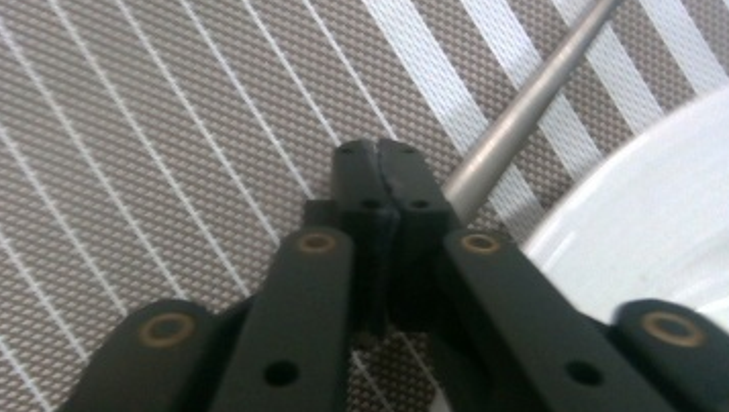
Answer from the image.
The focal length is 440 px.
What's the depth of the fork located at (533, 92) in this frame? 11.6 centimetres
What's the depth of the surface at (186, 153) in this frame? 9.9 centimetres
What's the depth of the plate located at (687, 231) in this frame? 9.1 centimetres
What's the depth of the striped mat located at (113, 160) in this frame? 9.6 centimetres
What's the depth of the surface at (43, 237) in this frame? 9.2 centimetres
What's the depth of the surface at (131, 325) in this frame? 6.1 centimetres
